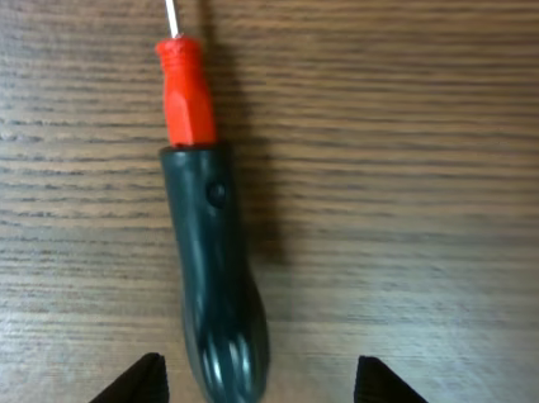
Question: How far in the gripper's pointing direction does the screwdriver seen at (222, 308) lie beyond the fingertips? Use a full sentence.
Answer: The approach-axis offset between the TCP and the screwdriver seen at (222, 308) is 1.3cm.

